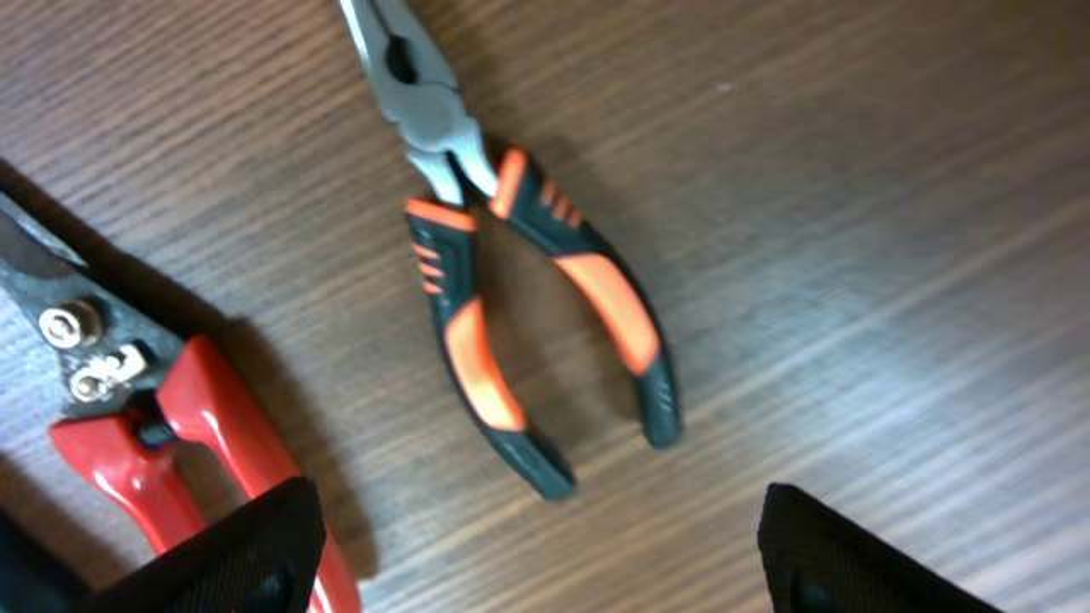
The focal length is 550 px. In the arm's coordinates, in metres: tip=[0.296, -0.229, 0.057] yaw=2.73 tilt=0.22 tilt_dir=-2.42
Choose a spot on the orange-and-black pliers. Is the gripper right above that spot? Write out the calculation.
Orange-and-black pliers: pixel (414, 84)
Spot straight below the gripper: (518, 370)
Error right in the image ≈ -0.025 m
Error up in the image ≈ 0.077 m
Image right, in the arm's axes = (cos(yaw), sin(yaw)) = (cos(2.73), sin(2.73)) = (-0.916, 0.400)
Image up, in the arm's axes = (-sin(yaw), cos(yaw)) = (-0.400, -0.916)
Move = error right × image right + error up × image up = -0.025 × (-0.916, 0.400) + 0.077 × (-0.400, -0.916) = (-0.008, -0.081) m
Goal = tip + move = (0.296, -0.229) + (-0.008, -0.081) = (0.288, -0.310) m
Distance to move = √((-0.008)² + (-0.081)²) = 0.081 m
Lined up (within 0.02 m)? 0.081 ≥ 0.02, so no
